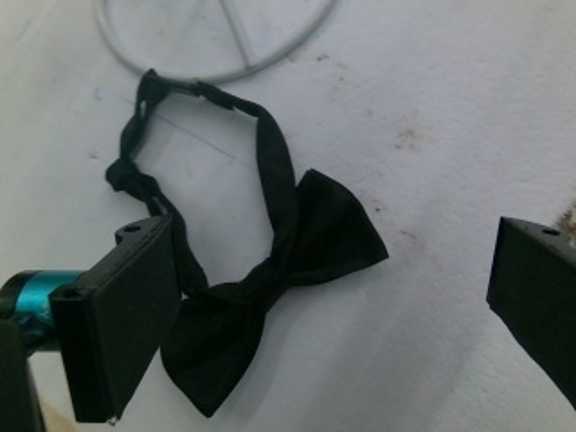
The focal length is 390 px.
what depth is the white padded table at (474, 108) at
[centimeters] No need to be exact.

16

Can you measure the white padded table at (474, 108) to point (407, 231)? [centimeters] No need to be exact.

6

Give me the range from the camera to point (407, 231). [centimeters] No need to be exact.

16

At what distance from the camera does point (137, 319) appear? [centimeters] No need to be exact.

8

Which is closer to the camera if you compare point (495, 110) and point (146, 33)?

point (495, 110)

